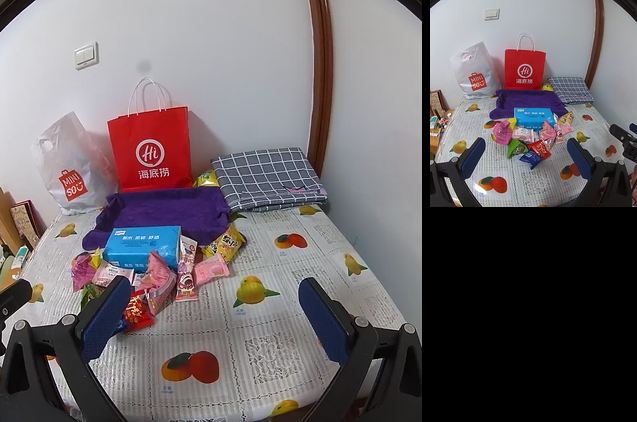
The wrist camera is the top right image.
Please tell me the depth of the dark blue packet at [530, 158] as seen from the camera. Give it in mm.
252 mm

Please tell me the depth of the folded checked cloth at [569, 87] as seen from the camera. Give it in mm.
685 mm

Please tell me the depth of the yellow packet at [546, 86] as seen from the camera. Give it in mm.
646 mm

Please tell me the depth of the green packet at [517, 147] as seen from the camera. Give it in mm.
258 mm

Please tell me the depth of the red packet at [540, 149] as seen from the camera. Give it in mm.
283 mm

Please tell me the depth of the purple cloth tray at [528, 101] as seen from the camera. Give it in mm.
548 mm

